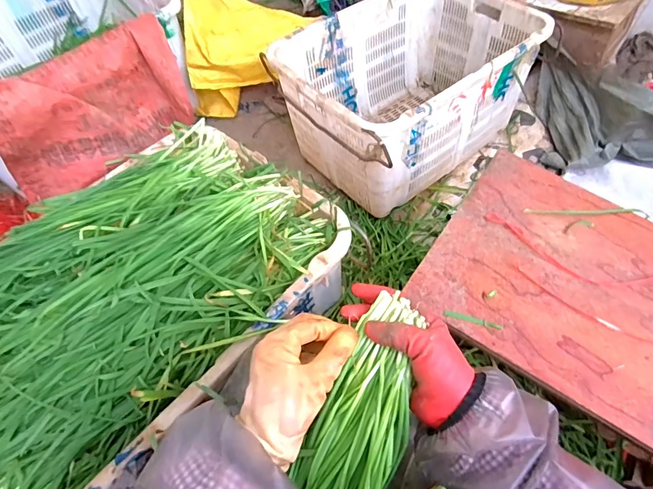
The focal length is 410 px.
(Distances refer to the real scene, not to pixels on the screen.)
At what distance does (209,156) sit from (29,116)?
1.620ft

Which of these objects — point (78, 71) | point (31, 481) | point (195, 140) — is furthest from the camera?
point (78, 71)

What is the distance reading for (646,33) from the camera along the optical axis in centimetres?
161.3

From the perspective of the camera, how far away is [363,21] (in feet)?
4.12

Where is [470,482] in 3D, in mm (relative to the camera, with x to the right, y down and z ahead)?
(117, 194, 316)

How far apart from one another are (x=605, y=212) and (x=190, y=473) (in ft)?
2.51

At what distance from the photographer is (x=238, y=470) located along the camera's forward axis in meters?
0.30

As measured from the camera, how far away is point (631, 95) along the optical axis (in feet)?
3.89

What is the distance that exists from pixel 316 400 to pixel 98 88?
1.08 m

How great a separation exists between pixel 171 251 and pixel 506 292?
52.4 centimetres

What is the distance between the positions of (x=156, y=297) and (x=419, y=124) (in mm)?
665

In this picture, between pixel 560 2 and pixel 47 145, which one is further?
pixel 560 2

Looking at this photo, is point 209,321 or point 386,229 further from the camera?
point 386,229

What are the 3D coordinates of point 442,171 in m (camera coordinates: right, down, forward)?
(0.357, -0.222, 1.210)

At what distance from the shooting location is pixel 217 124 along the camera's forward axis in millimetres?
1452

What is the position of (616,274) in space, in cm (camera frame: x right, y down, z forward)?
(48.9, 5.1, 63.7)

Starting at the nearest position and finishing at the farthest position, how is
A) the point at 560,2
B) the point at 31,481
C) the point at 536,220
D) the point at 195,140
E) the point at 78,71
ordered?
the point at 31,481, the point at 536,220, the point at 195,140, the point at 78,71, the point at 560,2

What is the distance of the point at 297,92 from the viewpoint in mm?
1028

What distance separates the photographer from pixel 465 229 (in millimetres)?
676

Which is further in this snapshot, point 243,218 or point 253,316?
point 243,218

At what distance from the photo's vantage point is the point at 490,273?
2.078 feet

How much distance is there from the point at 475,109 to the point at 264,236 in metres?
0.74

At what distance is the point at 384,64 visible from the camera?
142.9 centimetres
